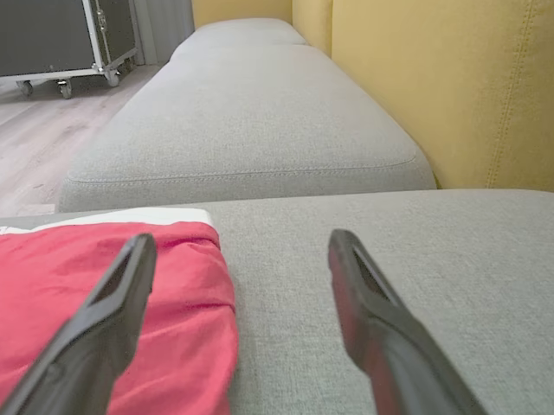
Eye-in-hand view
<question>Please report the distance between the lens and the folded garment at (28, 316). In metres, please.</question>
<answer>The folded garment at (28, 316) sits about 0.204 metres away.</answer>
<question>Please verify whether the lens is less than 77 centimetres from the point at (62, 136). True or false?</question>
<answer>False.</answer>
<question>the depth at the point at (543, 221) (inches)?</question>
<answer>Maybe 15.3 inches.</answer>
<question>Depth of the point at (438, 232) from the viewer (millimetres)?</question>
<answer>It's roughly 361 millimetres from the lens.</answer>
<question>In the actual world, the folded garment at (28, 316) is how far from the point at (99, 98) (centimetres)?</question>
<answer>About 252.8 centimetres, straight-line.</answer>
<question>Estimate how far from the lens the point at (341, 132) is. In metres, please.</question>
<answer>About 0.662 metres from the camera.</answer>
